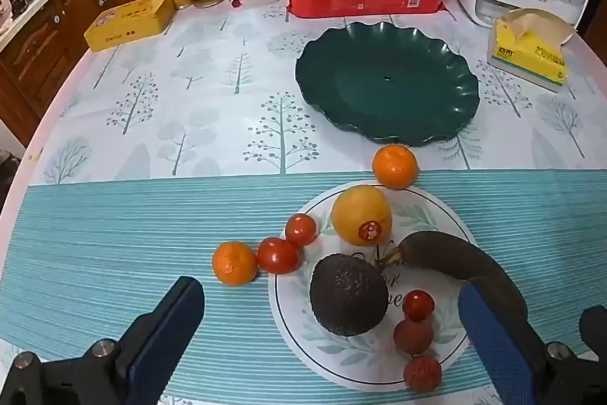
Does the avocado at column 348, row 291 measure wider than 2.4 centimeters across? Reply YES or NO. YES
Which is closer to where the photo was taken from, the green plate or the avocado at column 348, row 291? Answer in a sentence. Comparing how far the green plate and the avocado at column 348, row 291 are from the camera, the nearer is the avocado.
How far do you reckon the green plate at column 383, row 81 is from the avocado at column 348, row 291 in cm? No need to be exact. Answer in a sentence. A string stretched from the green plate at column 383, row 81 to the avocado at column 348, row 291 would measure 29 centimeters.
